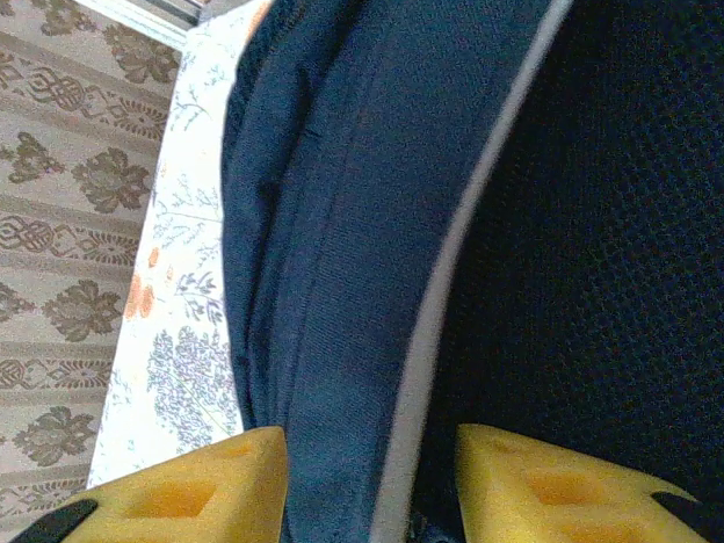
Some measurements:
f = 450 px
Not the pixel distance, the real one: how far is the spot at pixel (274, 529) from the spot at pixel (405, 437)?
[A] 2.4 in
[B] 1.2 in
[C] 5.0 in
[B] 1.2 in
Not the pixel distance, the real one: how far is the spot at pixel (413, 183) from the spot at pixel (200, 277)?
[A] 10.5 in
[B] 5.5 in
[A] 10.5 in
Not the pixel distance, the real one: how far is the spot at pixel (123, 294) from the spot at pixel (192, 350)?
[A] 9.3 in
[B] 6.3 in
[A] 9.3 in
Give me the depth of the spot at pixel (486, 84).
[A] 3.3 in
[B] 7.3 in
[A] 3.3 in
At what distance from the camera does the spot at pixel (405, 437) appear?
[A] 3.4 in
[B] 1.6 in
[A] 3.4 in
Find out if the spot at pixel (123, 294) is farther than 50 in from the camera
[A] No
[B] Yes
[A] No
